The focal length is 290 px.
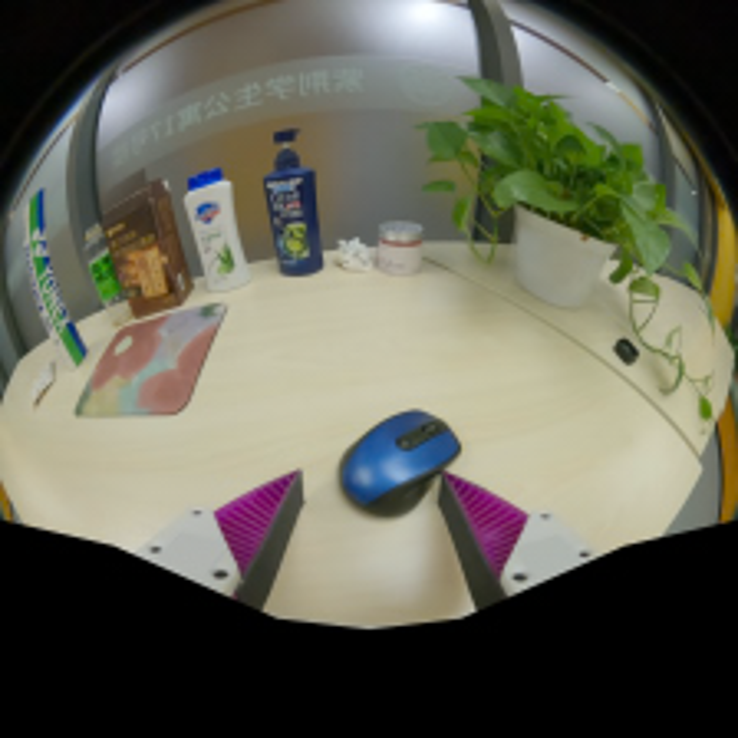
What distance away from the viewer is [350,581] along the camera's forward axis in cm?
14.7

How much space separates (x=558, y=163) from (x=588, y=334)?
244 mm

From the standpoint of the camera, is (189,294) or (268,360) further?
(189,294)

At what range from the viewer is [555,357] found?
291mm

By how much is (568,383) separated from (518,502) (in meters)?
0.157

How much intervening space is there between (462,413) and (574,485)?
0.125 metres

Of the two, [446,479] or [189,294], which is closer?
[446,479]

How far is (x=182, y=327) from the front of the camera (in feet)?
1.149

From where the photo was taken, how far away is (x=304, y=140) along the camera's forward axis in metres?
0.419

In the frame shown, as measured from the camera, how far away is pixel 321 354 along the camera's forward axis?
0.989 ft

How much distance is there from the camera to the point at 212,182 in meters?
0.298

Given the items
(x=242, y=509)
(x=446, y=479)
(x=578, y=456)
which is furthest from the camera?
(x=578, y=456)

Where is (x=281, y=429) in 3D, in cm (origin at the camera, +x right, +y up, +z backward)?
(-7.5, -5.3, -23.5)

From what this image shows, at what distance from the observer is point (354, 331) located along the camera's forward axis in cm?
32.8

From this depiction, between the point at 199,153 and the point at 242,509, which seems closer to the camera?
the point at 242,509

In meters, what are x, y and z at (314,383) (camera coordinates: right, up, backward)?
(-0.052, -0.015, -0.272)

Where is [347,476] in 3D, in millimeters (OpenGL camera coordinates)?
(-14, -69, -176)

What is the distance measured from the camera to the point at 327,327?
335 millimetres

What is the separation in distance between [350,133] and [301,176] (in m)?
0.229

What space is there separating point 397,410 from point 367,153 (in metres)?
0.515

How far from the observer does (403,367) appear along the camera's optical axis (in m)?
0.284

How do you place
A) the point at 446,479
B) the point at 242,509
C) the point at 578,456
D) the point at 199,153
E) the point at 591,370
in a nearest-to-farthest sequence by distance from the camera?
the point at 242,509 → the point at 446,479 → the point at 578,456 → the point at 591,370 → the point at 199,153

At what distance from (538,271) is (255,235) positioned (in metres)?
0.552
